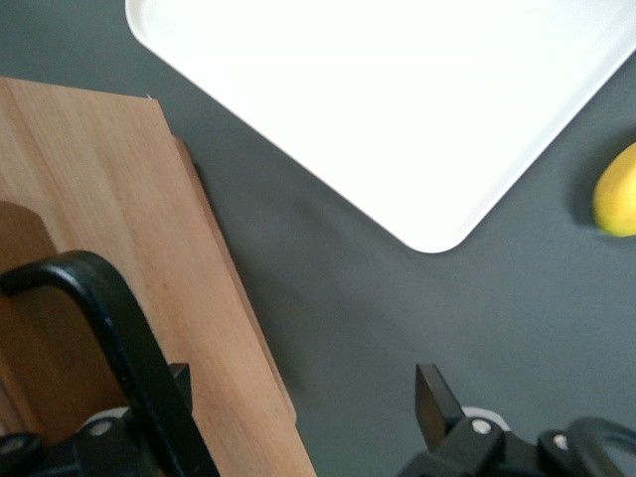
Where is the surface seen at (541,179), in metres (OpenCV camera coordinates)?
(0.176, -0.048, 0.307)

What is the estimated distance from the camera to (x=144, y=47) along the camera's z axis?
0.371 meters

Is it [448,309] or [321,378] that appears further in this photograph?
[321,378]

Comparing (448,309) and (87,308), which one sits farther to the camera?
(448,309)

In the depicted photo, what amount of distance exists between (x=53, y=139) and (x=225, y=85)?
0.227 meters

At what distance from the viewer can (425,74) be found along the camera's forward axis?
0.307 m

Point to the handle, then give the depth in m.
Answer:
(120, 339), 0.103 m

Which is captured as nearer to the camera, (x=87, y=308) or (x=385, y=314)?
(x=87, y=308)

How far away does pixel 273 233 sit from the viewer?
0.386 metres

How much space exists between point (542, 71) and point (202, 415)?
32.2cm

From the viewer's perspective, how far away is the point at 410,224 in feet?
1.119

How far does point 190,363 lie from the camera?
0.181m

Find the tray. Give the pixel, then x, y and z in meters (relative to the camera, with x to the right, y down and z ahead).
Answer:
(397, 89), at (0.062, -0.123, 0.316)

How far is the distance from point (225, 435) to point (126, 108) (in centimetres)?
17.4

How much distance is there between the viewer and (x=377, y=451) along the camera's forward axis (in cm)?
42.4

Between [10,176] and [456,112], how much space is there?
0.290m

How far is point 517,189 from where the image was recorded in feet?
1.029

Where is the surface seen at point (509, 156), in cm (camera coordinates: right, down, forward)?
(15.0, -6.6, 30.6)

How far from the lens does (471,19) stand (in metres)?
0.288
